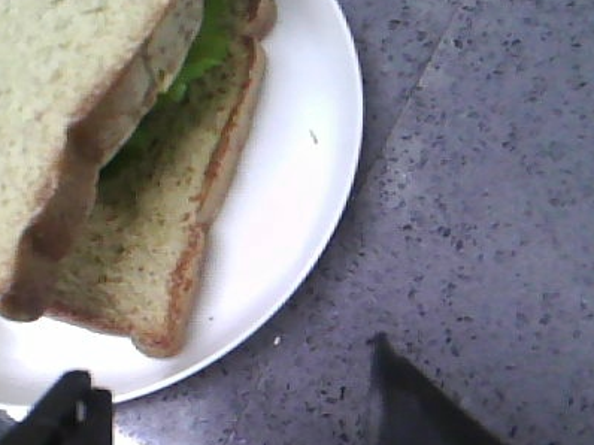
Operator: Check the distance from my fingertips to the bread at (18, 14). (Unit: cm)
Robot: 12.5
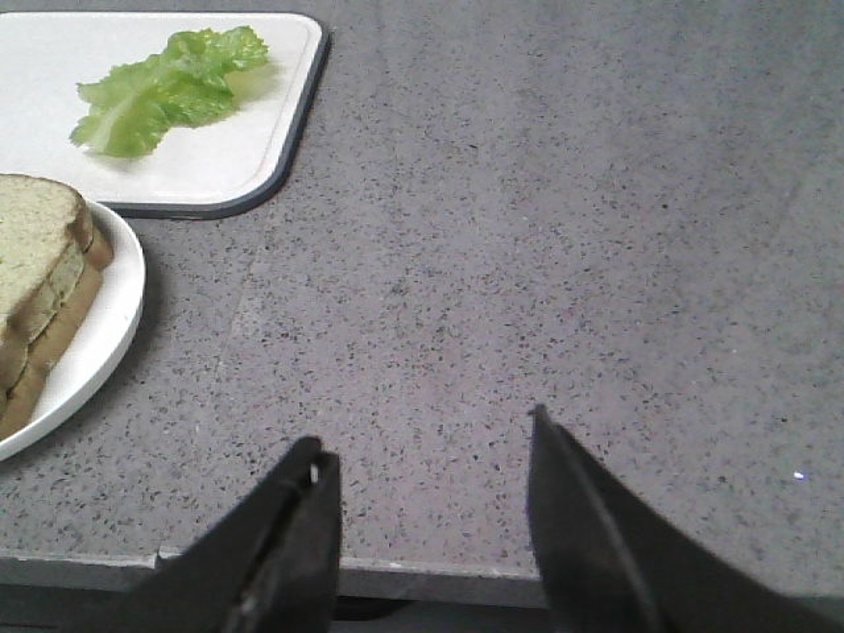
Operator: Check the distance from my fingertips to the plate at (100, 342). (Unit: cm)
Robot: 25.8
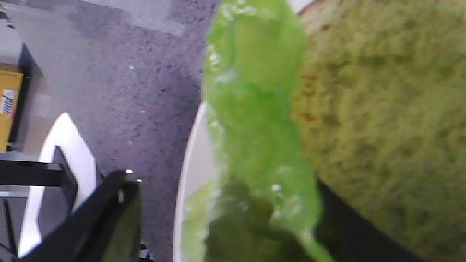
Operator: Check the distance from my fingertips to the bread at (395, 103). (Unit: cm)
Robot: 6.1
